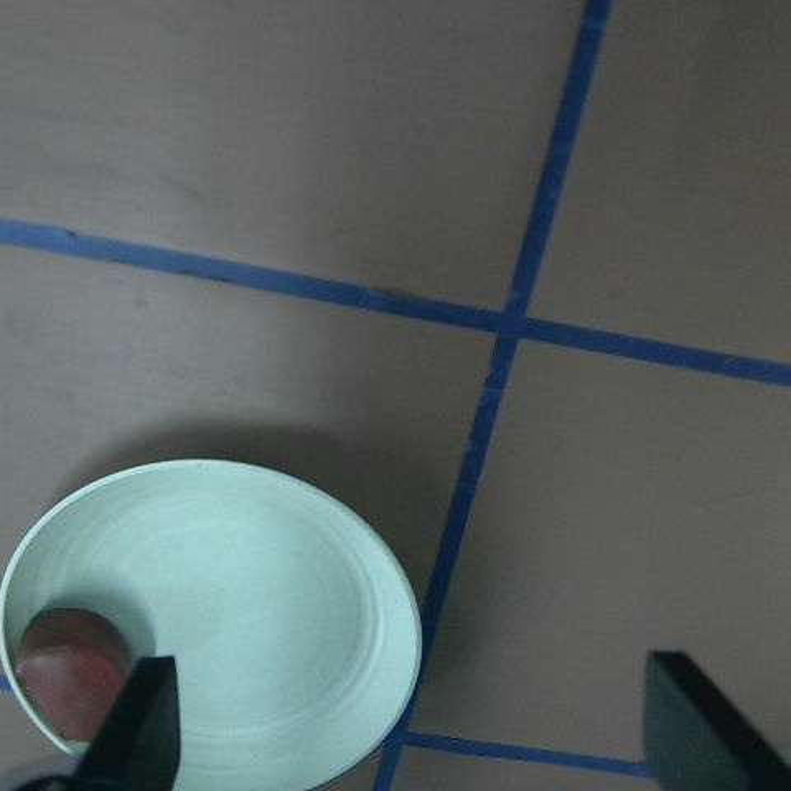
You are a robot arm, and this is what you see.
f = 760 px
Question: Horizontal alignment with the plate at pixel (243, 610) requires moving which way, left or right?
Answer: The answer is left.

Question: Give the along-axis distance from the fingertip plane to the plate.
Answer: Around 8.5 inches to go.

Question: With respect to the gripper, is the dark bun located on the left or on the right?
Answer: That's left.

Question: Would a 10 inches advance of the TCP along its approach vector fall short of the dark bun? Yes or no?
Answer: no

